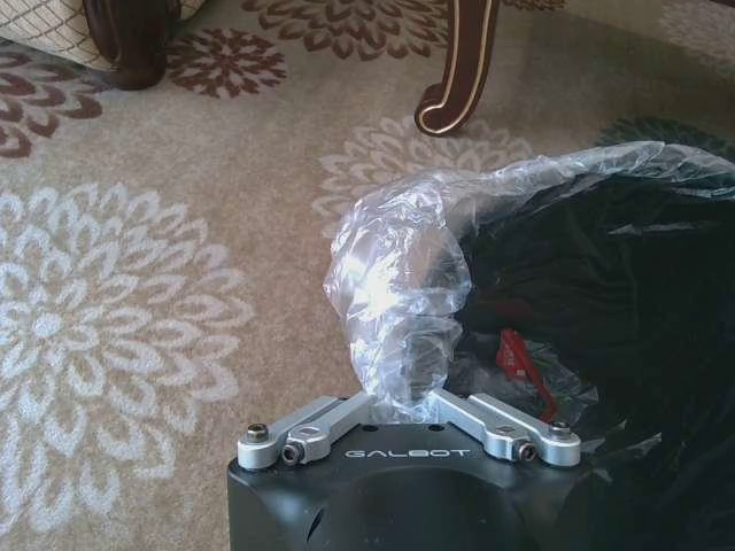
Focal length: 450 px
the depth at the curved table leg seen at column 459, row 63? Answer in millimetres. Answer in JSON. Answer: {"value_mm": 680}
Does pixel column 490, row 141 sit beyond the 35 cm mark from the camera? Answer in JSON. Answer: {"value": true}
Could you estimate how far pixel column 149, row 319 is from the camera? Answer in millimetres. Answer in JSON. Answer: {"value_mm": 533}
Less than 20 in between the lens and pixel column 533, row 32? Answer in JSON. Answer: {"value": false}
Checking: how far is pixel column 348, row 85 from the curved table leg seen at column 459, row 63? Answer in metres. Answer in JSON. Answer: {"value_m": 0.239}
